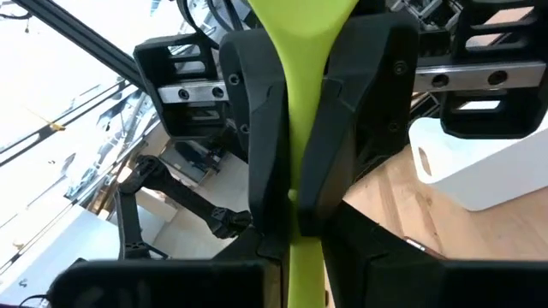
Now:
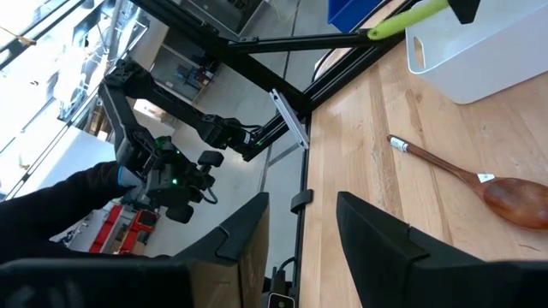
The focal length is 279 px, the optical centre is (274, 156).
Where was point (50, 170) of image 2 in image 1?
[42, 251]
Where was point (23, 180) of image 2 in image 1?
[12, 261]
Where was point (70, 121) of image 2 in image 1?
[76, 199]
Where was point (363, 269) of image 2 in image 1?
on the gripper
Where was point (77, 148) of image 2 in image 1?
[76, 227]
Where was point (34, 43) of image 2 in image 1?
[63, 128]
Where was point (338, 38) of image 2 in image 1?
hidden
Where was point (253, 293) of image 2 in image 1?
on the gripper
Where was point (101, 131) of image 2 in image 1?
[103, 210]
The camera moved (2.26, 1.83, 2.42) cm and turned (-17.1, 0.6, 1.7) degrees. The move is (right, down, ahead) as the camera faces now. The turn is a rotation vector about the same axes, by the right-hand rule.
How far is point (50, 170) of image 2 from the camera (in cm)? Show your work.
In image 1: (42, 251)
Lens distortion: small
Without the rotation = (42, 251) rotated by (17.1, -0.6, -1.7) degrees = (52, 171)
Disparity in x = 52 - 50 = 2 px, too small to triangulate
Depth by eye ~ 395.3 cm
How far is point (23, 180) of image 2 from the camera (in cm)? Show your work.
In image 1: (12, 261)
Lens distortion: small
Without the rotation = (12, 261) rotated by (17.1, -0.6, -1.7) degrees = (26, 181)
Disparity in x = 26 - 23 = 3 px, too small to triangulate
Depth by eye ~ 375.7 cm
